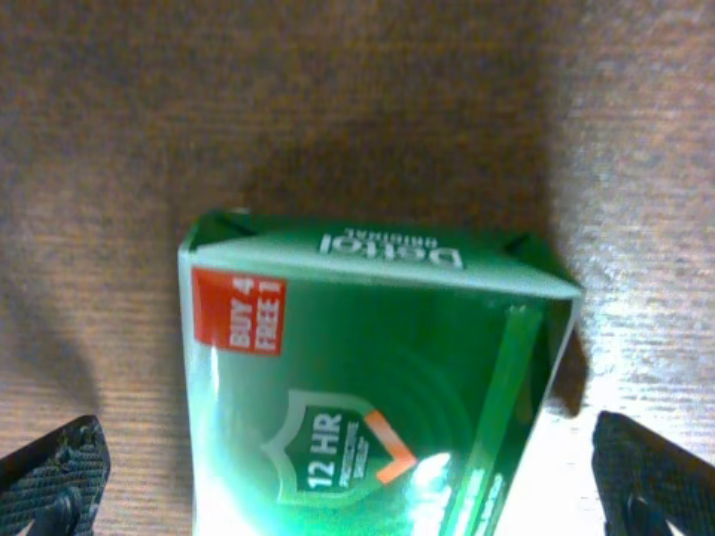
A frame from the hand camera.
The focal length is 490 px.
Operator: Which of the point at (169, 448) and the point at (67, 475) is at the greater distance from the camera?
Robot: the point at (169, 448)
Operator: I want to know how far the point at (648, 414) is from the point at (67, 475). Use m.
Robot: 0.115 metres
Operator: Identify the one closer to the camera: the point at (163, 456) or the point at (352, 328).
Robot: the point at (352, 328)
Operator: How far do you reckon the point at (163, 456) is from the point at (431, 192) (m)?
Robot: 0.082 metres
